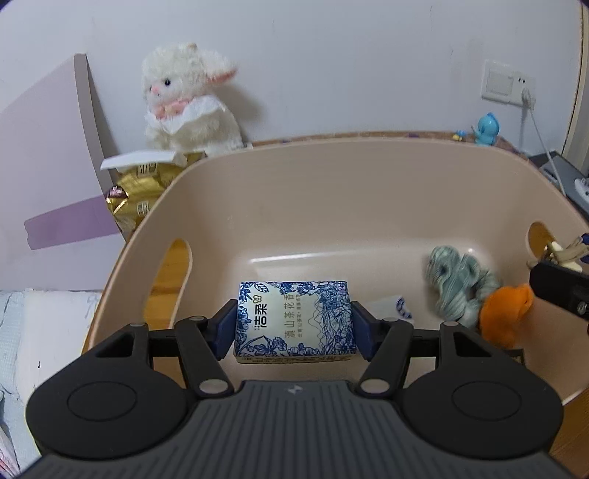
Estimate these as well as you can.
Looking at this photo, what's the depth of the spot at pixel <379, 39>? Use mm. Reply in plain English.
Along the camera's viewing axis, the spot at pixel <379, 39> is 367 mm out.
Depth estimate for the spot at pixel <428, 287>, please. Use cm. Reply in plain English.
Seen from the camera, the spot at pixel <428, 287> lies at a depth of 23.1 cm.
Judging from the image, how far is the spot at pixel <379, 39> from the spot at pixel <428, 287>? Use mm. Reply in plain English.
distance from the spot at pixel <379, 39> to the spot at pixel <428, 287> is roughly 417 mm
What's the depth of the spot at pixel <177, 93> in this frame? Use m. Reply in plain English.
The spot at pixel <177, 93> has a depth from the camera of 0.324 m.
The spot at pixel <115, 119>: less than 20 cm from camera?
Nope
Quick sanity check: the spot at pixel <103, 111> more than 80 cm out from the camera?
Nope
